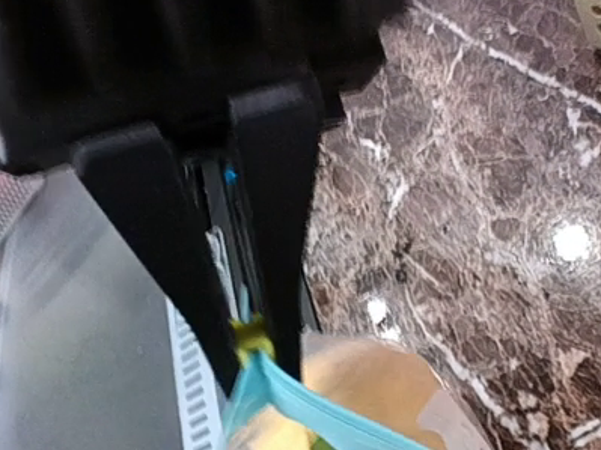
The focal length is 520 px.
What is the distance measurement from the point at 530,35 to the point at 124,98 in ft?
1.058

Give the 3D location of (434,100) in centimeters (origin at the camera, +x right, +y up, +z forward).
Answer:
(9.5, 8.9, 35.2)

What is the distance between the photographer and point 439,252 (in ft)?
0.969

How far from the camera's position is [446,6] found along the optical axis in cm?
38.9

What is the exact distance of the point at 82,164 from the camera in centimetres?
9.5

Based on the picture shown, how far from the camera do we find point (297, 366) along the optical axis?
0.119 metres

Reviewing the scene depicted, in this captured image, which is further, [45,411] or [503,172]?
[45,411]

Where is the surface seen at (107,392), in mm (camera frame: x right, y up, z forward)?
(-168, -146, 414)

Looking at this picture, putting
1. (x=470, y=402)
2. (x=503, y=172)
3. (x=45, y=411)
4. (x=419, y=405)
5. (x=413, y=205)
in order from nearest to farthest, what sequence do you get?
(x=419, y=405), (x=470, y=402), (x=503, y=172), (x=413, y=205), (x=45, y=411)

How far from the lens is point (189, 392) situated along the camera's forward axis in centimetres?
35.6

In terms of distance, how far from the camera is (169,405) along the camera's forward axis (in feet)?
1.185

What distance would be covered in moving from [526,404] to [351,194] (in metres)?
0.185

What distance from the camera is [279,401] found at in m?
0.116

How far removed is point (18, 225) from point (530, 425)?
784mm

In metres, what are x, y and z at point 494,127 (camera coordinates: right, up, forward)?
(0.124, 0.063, 0.311)

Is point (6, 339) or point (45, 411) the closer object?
point (45, 411)

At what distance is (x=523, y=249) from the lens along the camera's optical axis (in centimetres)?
26.4

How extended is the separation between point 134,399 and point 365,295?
21.3cm

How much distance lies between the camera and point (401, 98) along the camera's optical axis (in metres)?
0.371

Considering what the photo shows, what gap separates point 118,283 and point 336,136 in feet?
0.834

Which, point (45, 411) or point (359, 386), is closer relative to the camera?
point (359, 386)

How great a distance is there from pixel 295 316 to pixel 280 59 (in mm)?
56

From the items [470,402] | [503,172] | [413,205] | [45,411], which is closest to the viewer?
[470,402]
